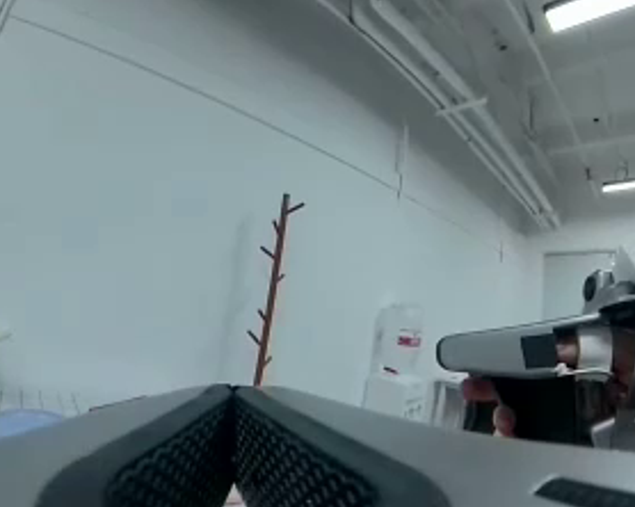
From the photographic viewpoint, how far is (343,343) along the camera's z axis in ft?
6.797

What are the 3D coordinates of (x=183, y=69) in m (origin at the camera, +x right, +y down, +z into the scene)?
(-0.591, -0.854, 1.360)

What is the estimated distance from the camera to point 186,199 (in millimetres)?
1369

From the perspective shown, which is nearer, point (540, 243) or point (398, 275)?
point (398, 275)

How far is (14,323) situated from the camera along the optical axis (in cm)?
88.1

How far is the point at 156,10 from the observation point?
1.254 metres

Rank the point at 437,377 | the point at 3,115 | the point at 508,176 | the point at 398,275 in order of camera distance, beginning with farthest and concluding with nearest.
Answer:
1. the point at 508,176
2. the point at 437,377
3. the point at 398,275
4. the point at 3,115

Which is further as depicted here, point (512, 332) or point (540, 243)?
point (540, 243)

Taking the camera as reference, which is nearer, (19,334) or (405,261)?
(19,334)

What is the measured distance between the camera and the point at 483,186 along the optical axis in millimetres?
3992

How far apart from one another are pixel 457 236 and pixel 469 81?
147.3 cm

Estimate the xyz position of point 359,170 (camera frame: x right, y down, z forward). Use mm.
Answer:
(287, -542, 2244)

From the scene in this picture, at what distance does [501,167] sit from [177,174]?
3035mm

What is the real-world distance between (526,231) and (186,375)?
18.280 ft

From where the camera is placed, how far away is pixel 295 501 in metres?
0.081

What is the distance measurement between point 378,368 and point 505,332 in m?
2.178

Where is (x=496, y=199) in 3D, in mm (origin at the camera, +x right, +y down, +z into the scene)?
(2342, -647, 4360)

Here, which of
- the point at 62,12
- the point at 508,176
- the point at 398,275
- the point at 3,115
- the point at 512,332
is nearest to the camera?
the point at 512,332

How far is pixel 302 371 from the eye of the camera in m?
1.827

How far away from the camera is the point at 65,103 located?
3.248 ft

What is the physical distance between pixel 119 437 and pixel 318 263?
6.110 feet

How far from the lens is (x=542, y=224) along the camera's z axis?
4692 mm

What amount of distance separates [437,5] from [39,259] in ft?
8.785
